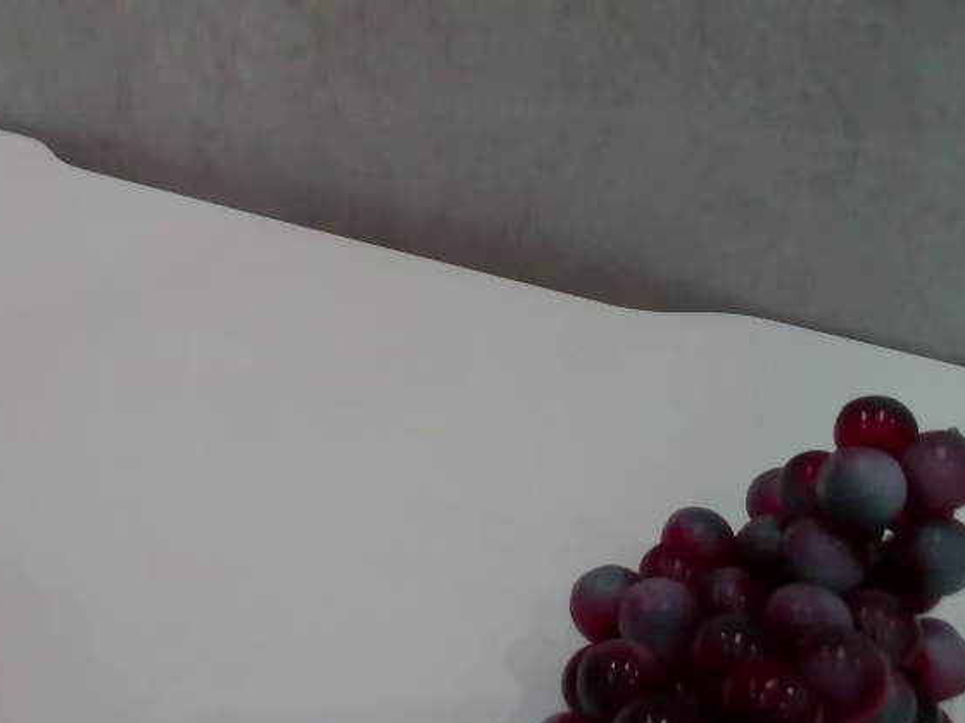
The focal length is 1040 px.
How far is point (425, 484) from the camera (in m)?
0.339
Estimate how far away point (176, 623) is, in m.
0.276
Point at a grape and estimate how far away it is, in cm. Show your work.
Position in the image: (941, 465)
Endpoints: (936, 431), (952, 511)
Apparent size = √((952 - 936)² + (511 - 431)²) = 82 px
Real size ≈ 1.7 cm
Depth = focal length × real size / apparent size = 1040 × 1.7 / 82 = 21.6 cm
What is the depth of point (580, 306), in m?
0.466
